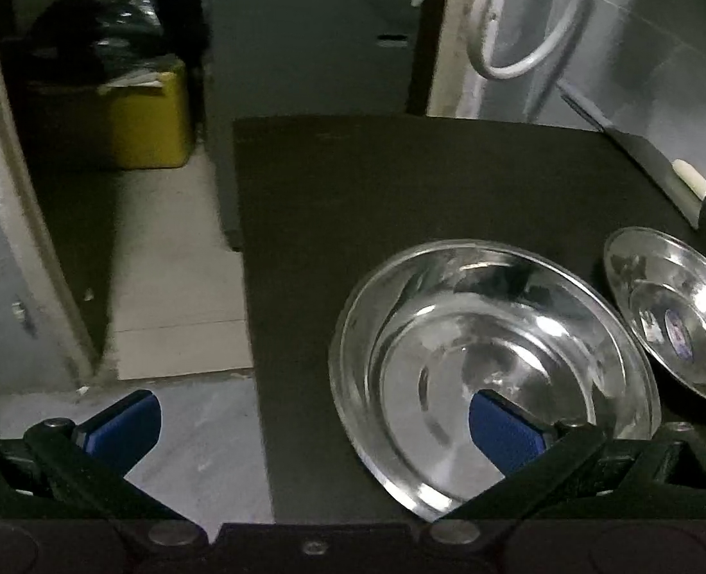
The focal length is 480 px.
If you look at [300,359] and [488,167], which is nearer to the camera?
[300,359]

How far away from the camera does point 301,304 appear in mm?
254

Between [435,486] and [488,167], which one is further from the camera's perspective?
[488,167]

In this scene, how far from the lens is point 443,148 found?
39.4 centimetres

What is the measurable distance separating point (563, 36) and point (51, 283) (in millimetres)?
934

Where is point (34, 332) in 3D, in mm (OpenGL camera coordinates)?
(-644, -98, -817)

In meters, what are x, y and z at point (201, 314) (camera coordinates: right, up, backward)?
(-0.382, -0.072, -1.170)

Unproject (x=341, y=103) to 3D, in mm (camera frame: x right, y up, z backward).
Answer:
(-21, 425, -1055)

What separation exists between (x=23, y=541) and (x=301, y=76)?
1.066 meters

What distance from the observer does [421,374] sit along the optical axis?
0.224 metres

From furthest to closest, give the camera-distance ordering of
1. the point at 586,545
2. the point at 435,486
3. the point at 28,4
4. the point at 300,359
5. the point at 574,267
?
the point at 28,4
the point at 574,267
the point at 300,359
the point at 435,486
the point at 586,545

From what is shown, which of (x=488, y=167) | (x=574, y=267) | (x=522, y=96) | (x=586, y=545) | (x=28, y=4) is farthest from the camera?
(x=28, y=4)

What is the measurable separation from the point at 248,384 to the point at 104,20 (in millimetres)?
1184

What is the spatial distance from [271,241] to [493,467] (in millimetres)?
179

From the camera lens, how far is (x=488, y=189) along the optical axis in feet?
1.174

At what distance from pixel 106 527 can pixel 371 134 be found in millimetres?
379

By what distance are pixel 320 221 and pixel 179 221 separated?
1.215 meters

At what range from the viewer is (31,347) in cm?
84.0

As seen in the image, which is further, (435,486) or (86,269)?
(86,269)

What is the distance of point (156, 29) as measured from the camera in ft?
4.137

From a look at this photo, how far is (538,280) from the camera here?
0.248 meters

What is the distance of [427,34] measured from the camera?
716 mm

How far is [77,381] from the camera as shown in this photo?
96.0cm
